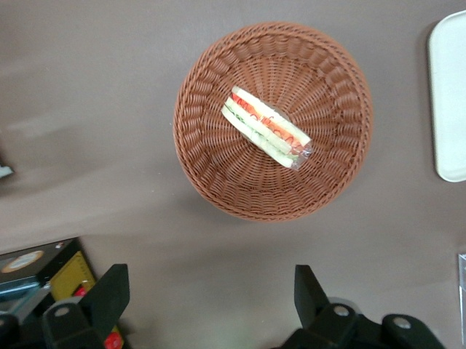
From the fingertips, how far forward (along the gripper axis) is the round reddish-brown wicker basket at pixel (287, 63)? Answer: ~29.6 centimeters
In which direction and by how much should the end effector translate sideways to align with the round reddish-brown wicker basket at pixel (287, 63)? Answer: Right: 9.3 centimeters
